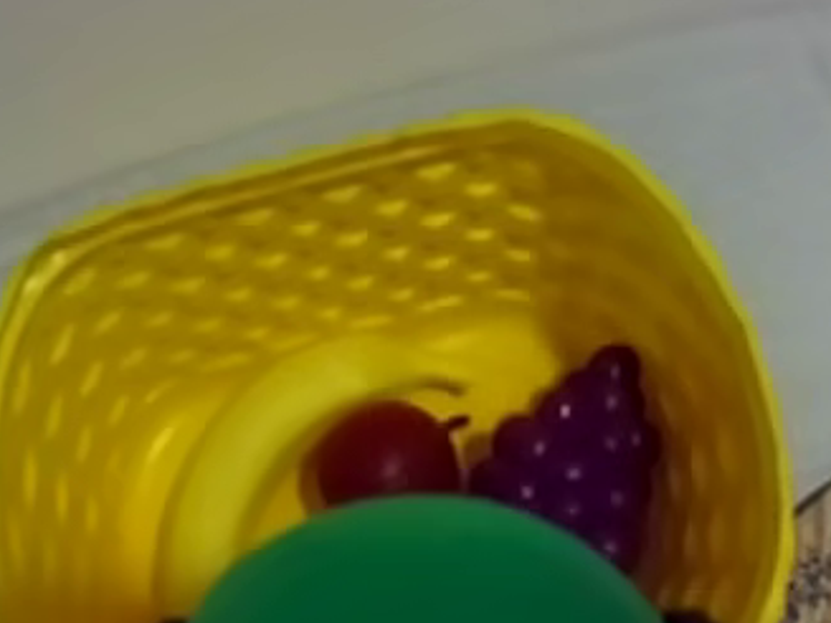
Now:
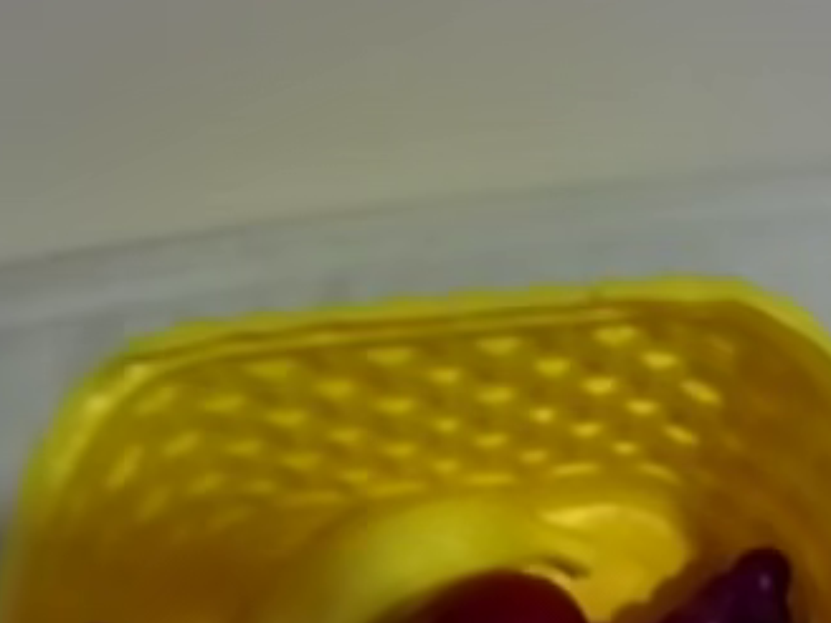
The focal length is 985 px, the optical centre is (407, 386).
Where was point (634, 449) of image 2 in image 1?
[487, 276]
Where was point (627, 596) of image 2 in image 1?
[506, 407]
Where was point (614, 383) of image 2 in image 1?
[450, 217]
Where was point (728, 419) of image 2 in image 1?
[550, 230]
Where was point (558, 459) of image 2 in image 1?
[425, 295]
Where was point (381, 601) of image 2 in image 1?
[287, 430]
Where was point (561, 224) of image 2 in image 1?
[413, 114]
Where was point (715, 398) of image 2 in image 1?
[537, 216]
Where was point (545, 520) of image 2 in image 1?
[423, 347]
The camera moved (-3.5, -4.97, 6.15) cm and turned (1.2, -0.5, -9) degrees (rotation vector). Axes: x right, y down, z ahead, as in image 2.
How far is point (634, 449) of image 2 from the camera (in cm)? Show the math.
Match in image 1: (487, 276)
Lens distortion: small
With the camera's turn undone = (487, 276) rotated by (-1.2, 0.5, 9) degrees = (510, 311)
Shift in y = 311 - 449 = -138 px
Pixels from centre = 311 - 386 = -75 px
Depth = (focal length * move down - pixels from centre * move ahead) / shift = (985 * (-4.97) - (-75) * 6.15) / (-138) = (-4895.45 - (-461.25)) / (-138) = -4434.2 / (-138) = 32.1 cm
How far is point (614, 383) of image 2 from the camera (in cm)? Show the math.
Match in image 1: (450, 217)
Lens distortion: small
With the camera's turn undone = (450, 217) rotated by (-1.2, 0.5, 9) degrees = (483, 247)
Shift in y = 247 - 383 = -136 px
Pixels from centre = 247 - 386 = -139 px
Depth = (focal length * move down - pixels from centre * move ahead) / shift = (985 * (-4.97) - (-139) * 6.15) / (-136) = (-4895.45 - (-854.85)) / (-136) = -4040.6 / (-136) = 29.7 cm
